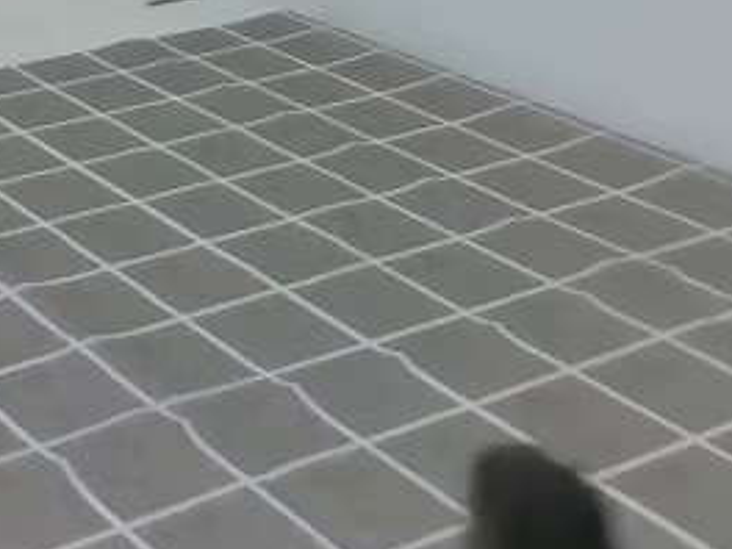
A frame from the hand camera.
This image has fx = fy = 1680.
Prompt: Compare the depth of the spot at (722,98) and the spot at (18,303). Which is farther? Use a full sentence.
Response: When the spot at (722,98) and the spot at (18,303) are compared by camera distance, the farther is the spot at (722,98).

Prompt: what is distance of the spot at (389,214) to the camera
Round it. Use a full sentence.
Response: The distance between the lens and the spot at (389,214) is 63 cm.

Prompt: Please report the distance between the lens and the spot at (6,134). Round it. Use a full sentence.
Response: Along the camera's viewing axis, the spot at (6,134) is 70 cm out.

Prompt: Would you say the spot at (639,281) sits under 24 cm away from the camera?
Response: nope

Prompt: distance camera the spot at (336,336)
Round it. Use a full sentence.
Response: The spot at (336,336) is at a depth of 54 cm.

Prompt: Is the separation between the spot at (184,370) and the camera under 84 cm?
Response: yep

